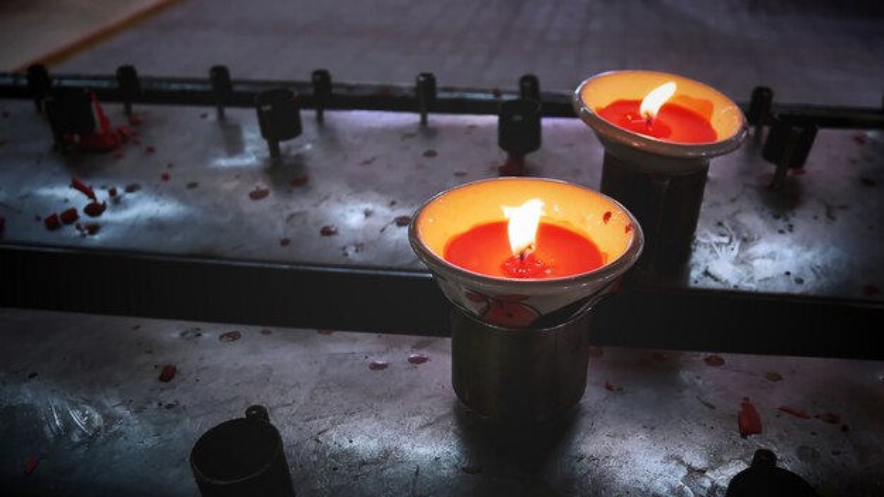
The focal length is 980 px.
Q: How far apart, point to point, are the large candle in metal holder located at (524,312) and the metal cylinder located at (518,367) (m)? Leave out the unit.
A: 0.031
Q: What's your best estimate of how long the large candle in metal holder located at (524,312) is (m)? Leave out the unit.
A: 0.098
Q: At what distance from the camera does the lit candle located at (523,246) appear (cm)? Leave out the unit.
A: 39.8
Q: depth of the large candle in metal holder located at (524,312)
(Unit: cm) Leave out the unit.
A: 37.8
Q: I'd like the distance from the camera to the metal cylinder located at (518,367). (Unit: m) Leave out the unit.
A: 0.398
